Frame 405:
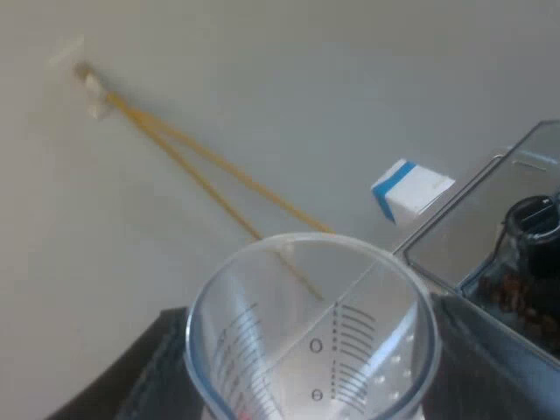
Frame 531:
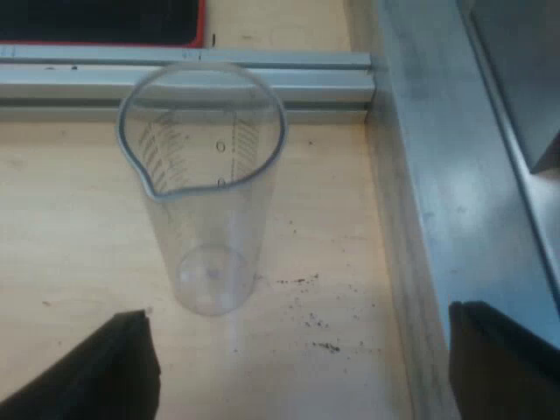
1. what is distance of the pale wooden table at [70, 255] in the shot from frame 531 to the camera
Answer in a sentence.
I'd say 26.1 cm.
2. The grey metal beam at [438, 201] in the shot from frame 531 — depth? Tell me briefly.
Looks like 23.6 cm.
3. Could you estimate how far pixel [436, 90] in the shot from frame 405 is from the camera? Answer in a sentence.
It's about 100.7 cm away.
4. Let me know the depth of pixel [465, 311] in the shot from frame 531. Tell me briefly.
Roughly 10.8 cm.
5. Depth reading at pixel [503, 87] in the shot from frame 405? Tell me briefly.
Maybe 105.1 cm.
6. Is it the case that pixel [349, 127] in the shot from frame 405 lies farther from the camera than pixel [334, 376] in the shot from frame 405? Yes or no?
Yes.
